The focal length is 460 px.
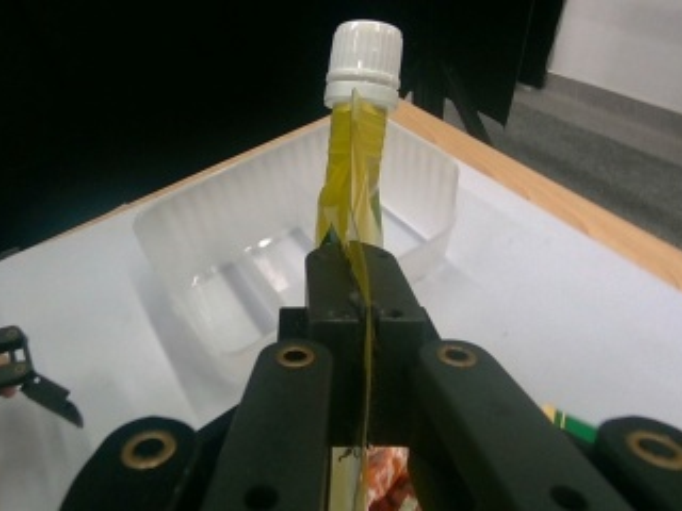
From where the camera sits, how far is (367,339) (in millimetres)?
80

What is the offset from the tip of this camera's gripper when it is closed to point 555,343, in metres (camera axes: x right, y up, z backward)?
(0.155, -0.058, -0.237)

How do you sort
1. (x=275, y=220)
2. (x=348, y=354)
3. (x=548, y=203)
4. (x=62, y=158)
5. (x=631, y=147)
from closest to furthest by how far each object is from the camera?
1. (x=348, y=354)
2. (x=275, y=220)
3. (x=548, y=203)
4. (x=62, y=158)
5. (x=631, y=147)

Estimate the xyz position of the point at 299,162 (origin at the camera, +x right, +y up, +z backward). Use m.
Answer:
(-0.039, 0.085, -0.424)

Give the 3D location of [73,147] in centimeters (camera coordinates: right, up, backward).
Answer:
(-70.8, 28.5, -117.0)

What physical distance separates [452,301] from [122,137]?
1162 mm

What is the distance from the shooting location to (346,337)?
7.9 centimetres

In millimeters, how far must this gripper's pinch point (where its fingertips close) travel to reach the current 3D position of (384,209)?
361

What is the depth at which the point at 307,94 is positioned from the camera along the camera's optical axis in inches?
60.90

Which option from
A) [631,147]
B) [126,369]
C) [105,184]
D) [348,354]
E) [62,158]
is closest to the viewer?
[348,354]

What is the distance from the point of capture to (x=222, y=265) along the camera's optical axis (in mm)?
431

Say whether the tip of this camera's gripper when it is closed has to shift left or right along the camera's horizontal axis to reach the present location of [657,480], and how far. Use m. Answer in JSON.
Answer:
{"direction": "right", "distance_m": 0.033}

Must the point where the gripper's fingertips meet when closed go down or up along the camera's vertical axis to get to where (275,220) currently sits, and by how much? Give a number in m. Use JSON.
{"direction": "up", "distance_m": 0.040}

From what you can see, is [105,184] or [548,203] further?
[105,184]

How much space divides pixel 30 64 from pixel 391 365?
125.6 centimetres

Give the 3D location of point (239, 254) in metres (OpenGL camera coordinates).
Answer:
(-0.097, 0.001, -0.436)

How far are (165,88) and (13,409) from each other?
108.2 centimetres

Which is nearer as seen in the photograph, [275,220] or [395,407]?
[395,407]

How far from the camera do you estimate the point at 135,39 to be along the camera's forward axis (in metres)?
1.112

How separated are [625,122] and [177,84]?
1469mm

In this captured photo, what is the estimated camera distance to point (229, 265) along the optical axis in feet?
1.417

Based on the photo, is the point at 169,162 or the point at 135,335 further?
the point at 169,162

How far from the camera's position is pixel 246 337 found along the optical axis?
0.376 m

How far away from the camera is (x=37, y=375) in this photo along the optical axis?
0.262 m

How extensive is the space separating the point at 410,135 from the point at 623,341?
224 mm

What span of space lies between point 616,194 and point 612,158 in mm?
180

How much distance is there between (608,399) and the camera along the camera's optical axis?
1.046 feet
